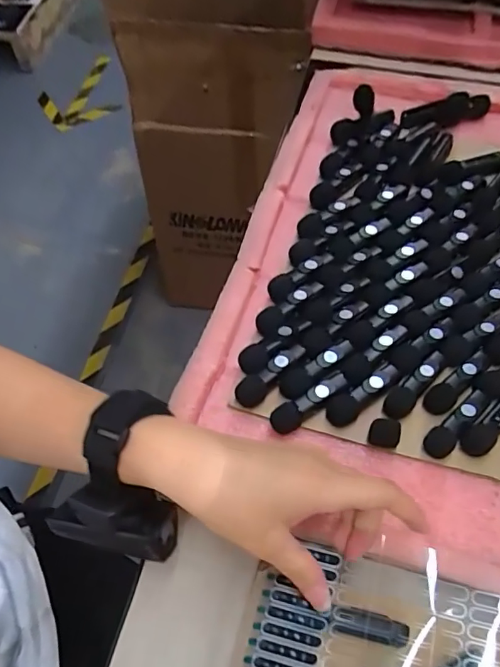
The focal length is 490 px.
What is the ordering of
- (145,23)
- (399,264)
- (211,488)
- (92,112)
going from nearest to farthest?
(211,488)
(399,264)
(145,23)
(92,112)

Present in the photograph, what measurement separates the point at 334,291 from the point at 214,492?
0.223 meters

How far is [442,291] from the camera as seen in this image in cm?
39.7

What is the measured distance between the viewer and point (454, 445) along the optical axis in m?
0.318

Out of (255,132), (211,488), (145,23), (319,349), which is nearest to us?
(211,488)

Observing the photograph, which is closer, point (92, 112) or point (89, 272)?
point (89, 272)

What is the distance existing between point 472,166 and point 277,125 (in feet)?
1.909

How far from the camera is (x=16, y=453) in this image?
0.294 m

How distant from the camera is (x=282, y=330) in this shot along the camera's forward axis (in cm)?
37.5

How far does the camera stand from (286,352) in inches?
14.33

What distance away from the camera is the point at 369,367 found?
357 millimetres

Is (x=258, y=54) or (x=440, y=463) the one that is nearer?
(x=440, y=463)

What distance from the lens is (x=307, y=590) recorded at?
22.5 centimetres

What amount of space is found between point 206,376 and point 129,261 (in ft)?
4.112

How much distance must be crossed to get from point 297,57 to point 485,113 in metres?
0.447

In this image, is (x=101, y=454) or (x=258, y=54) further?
(x=258, y=54)

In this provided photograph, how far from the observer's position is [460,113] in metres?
0.539

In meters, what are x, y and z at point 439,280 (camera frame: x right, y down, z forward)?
(0.152, -0.036, 0.402)

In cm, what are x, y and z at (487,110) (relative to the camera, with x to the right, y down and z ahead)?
(24.3, -21.3, 55.3)

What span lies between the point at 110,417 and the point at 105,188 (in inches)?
65.67

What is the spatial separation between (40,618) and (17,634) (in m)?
0.032

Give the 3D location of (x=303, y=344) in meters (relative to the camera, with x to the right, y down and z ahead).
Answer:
(0.041, 0.013, 0.368)

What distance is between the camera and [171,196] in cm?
116.1
